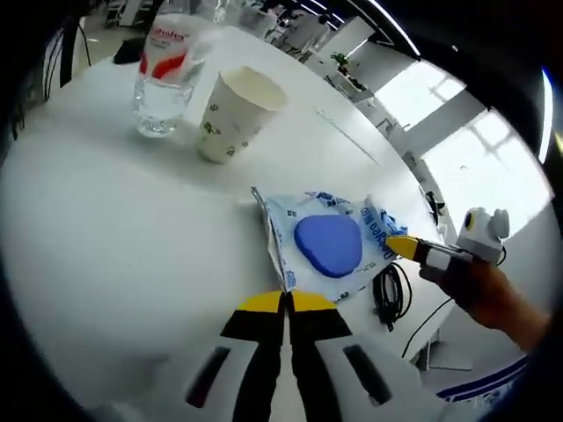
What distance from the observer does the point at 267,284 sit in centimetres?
14.6

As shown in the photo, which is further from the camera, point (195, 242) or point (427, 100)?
point (427, 100)

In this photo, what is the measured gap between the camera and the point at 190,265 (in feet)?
0.380

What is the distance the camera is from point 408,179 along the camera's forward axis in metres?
0.942

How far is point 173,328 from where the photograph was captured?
0.087 meters

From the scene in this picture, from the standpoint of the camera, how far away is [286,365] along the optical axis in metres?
0.116

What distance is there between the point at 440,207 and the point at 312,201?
177.1cm

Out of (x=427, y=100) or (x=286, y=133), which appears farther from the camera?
(x=427, y=100)

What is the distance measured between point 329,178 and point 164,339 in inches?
11.43

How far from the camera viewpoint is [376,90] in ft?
11.802

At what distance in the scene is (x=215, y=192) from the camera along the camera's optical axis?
0.156 m

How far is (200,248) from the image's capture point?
126mm

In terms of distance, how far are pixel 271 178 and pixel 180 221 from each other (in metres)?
0.113

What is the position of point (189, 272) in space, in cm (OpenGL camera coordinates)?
(-6.9, -4.4, -11.3)

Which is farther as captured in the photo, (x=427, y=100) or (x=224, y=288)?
(x=427, y=100)

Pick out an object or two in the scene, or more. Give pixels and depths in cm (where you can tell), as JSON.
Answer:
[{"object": "white tabletop", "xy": [106, 237]}, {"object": "paper cup", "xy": [230, 115], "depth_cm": 12.0}, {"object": "black cable", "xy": [391, 294]}]

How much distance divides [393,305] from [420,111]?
395.1 centimetres

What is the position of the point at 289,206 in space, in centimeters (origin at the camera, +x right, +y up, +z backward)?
(0.3, 0.3, -19.2)
